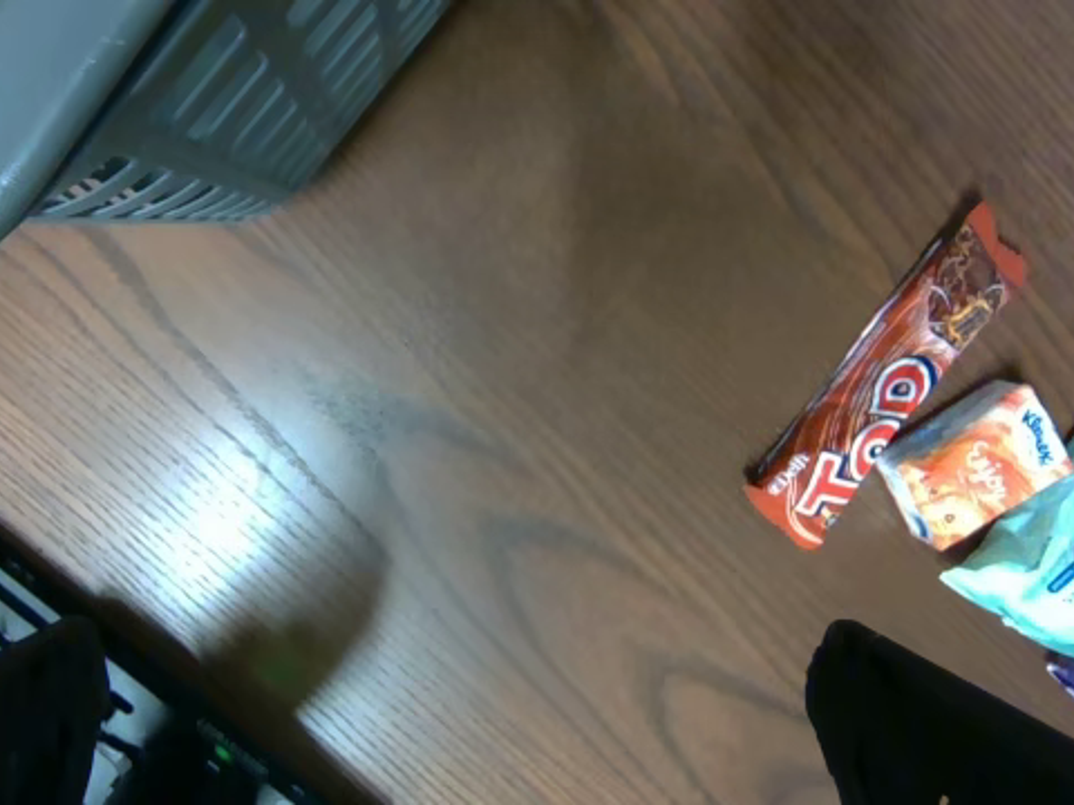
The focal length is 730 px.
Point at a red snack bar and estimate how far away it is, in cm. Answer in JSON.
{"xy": [965, 278], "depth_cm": 33.3}
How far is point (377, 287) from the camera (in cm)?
36.1
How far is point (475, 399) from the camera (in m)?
0.37
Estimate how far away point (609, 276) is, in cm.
35.9
